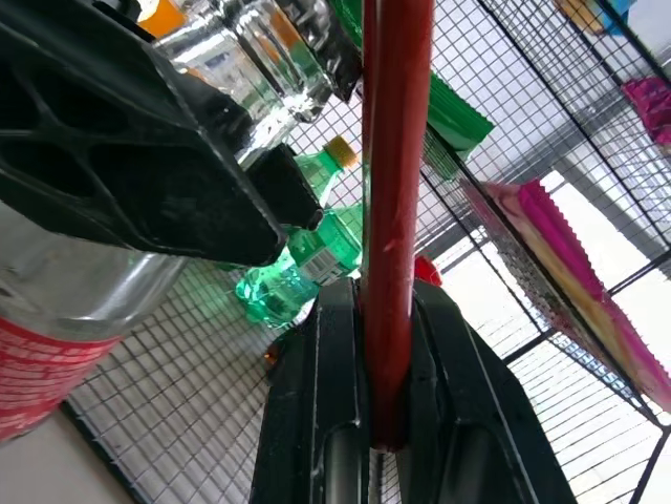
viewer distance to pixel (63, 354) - 11.1 centimeters
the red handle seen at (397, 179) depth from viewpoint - 6.0 centimeters
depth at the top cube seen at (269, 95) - No top cube in view
